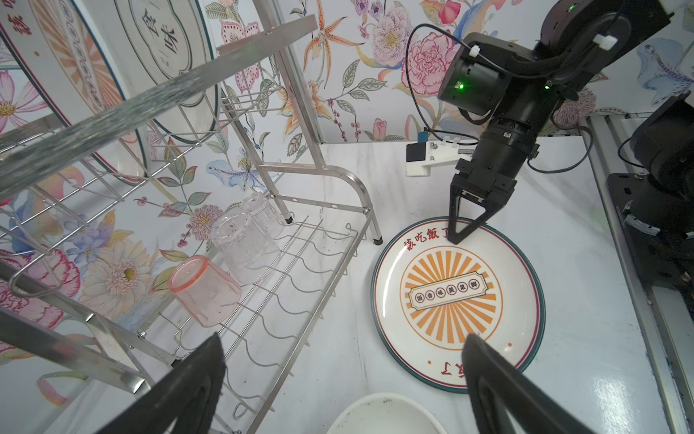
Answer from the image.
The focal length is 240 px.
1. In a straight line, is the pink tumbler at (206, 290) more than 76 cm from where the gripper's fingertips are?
nope
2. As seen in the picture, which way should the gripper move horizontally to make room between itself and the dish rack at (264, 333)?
right
